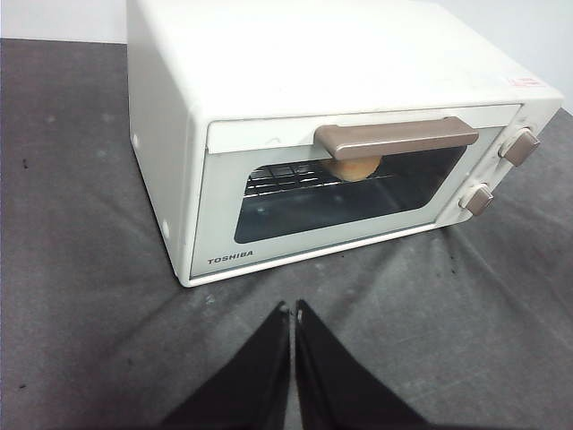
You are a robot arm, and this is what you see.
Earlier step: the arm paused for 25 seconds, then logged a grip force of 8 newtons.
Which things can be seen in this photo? In view are a white toaster oven with a brown handle and knobs, a round bread-like item inside it, a dark grey surface, and the dark tips of a gripper.
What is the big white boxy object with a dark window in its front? It is a toaster oven.
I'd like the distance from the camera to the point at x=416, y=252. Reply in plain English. The point at x=416, y=252 is at a depth of 491 mm.
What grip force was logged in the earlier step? The logged grip force was 8 newtons.
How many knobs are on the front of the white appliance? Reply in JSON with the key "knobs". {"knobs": 2}
